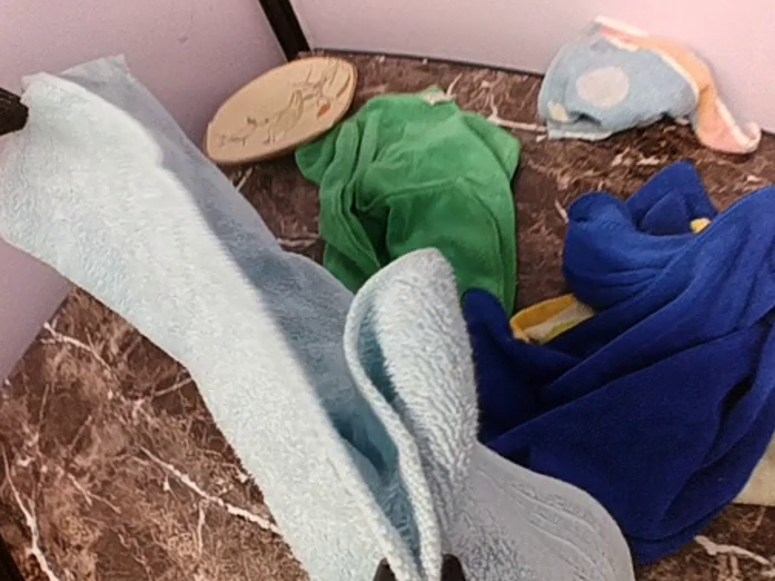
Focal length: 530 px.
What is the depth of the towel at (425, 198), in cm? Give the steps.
Actual span ~ 15.8 cm
Edge pixels: (321, 195), (512, 201)
Span in the image = sqrt((512 - 321)**2 + (201 - 195)**2) = 191 px
Distance = focal length * actual span / span in the image = 530 * 15.8 / 191 = 43.8 cm
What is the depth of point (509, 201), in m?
0.404
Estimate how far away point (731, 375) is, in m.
0.261
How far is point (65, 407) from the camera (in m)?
0.435
